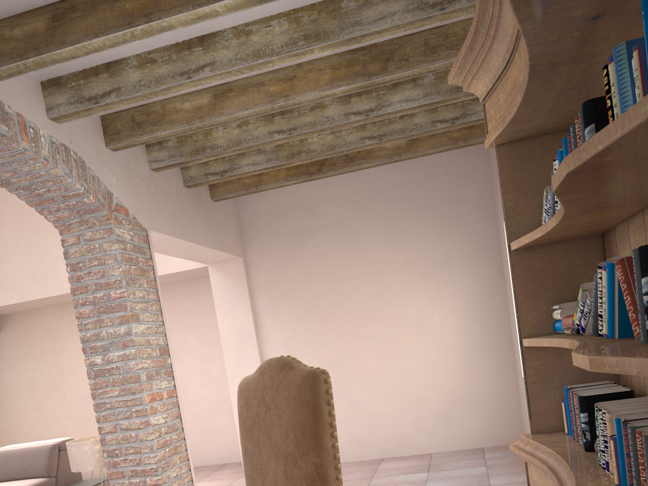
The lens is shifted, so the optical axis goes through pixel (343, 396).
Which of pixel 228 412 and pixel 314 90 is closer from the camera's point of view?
pixel 314 90

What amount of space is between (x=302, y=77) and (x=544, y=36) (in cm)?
271

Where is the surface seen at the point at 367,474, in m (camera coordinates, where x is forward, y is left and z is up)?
(5.29, -0.22, -0.73)

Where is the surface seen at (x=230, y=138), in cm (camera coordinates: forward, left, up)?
(405, 80, 182)

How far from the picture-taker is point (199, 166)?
15.3 feet

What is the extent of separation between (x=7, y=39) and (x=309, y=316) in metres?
3.57

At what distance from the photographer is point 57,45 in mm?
2527

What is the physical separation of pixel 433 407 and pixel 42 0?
4320mm

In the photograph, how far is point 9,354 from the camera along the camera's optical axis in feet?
24.2

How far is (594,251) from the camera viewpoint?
5.40 feet

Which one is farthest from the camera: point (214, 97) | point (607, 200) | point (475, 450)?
point (475, 450)

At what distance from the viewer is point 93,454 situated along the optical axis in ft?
13.1

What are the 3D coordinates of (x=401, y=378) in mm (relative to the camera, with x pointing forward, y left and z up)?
(5749, -582, 176)

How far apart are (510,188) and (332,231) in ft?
13.8

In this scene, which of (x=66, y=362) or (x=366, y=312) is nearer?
(x=366, y=312)

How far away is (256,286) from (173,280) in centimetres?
126

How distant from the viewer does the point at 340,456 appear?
5.98m

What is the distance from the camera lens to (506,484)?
432cm

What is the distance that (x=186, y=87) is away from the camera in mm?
3049

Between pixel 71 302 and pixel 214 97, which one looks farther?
pixel 71 302

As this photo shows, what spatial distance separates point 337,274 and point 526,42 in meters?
4.74

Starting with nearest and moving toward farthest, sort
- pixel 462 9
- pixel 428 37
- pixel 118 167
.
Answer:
pixel 462 9 < pixel 428 37 < pixel 118 167

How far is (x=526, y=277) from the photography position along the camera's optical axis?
5.55 feet
